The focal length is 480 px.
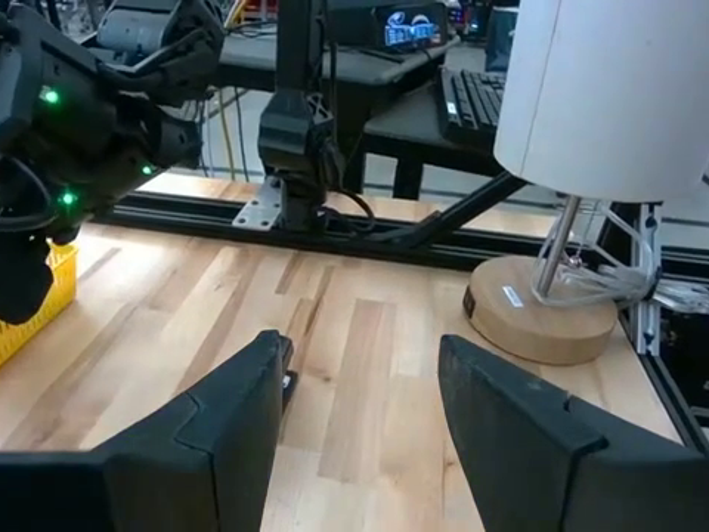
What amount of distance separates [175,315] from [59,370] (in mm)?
113

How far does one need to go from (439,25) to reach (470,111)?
1.076ft

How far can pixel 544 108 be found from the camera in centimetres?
34.2

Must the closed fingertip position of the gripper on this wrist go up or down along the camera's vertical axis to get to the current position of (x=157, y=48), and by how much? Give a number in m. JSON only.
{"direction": "up", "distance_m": 0.167}

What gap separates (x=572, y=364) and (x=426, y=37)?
2.670 ft

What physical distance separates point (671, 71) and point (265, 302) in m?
0.380

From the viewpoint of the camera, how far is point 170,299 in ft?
1.603

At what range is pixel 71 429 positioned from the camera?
1.138ft

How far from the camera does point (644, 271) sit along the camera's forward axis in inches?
18.85

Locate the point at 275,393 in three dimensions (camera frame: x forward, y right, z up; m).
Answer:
(0.093, -0.016, -0.025)

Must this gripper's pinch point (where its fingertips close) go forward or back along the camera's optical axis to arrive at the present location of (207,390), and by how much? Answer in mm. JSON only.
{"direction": "back", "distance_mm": 35}

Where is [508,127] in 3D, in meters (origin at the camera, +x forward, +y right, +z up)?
(0.378, 0.118, 0.106)

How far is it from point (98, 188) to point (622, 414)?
43.6 cm

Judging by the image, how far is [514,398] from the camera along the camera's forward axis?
7.5 cm

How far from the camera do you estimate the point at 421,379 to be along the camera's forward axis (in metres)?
0.424

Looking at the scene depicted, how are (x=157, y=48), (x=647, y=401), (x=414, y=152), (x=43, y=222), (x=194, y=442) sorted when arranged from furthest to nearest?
(x=414, y=152)
(x=647, y=401)
(x=157, y=48)
(x=43, y=222)
(x=194, y=442)

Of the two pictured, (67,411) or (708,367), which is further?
(708,367)

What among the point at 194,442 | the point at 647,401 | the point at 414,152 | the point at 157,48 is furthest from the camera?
the point at 414,152

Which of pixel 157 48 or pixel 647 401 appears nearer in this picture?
pixel 157 48

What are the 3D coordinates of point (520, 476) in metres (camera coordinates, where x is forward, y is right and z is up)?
(0.073, 0.025, -0.032)

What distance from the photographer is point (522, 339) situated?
450mm

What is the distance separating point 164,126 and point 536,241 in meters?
0.479

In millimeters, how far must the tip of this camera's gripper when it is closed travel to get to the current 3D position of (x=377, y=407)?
300

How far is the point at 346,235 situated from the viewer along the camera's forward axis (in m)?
0.598

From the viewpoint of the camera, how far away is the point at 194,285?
51.2cm

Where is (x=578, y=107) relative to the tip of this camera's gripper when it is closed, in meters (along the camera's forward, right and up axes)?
(0.220, 0.147, 0.126)

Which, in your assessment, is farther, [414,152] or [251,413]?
[414,152]
